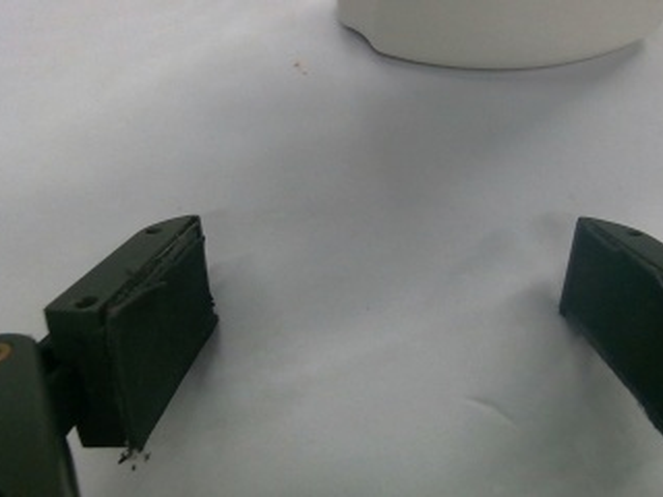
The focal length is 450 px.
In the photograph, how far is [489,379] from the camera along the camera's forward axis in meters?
0.10

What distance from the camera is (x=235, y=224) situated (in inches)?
4.49

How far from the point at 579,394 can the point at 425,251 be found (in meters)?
0.05

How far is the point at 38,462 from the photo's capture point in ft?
0.16

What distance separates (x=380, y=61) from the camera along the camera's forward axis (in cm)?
13.5

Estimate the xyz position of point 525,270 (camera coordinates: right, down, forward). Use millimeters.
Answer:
(47, 5, 106)

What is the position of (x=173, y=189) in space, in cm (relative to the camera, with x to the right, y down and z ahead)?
(-4.1, -1.5, 11.9)

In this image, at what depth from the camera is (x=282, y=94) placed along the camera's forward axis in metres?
0.13

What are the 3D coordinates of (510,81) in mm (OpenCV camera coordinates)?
(53, -49, 130)

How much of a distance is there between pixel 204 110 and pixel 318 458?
3.78 inches

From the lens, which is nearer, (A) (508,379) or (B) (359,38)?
(A) (508,379)

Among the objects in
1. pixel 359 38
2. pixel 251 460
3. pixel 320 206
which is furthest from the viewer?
pixel 359 38

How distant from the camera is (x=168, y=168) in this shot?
0.12 m

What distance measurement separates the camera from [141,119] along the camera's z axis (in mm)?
129

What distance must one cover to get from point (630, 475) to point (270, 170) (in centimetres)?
10.7

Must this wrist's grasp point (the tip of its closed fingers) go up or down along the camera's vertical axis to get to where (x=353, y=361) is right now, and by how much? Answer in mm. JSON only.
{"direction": "down", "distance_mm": 23}

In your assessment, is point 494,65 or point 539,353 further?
point 494,65

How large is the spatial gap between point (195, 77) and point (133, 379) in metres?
0.10

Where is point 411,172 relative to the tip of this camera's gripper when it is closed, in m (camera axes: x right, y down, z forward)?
(0.005, -0.022, 0.007)

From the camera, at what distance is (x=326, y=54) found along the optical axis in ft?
0.45

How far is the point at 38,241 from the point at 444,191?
10.2cm

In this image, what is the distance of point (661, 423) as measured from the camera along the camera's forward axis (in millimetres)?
68

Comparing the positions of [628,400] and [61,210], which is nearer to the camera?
[628,400]

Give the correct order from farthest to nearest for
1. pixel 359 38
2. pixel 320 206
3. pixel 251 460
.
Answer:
1. pixel 359 38
2. pixel 320 206
3. pixel 251 460

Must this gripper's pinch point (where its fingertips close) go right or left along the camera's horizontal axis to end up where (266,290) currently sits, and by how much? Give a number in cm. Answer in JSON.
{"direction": "left", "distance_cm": 3.2}

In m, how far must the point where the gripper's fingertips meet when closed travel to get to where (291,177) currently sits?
0.04

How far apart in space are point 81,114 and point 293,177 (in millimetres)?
64
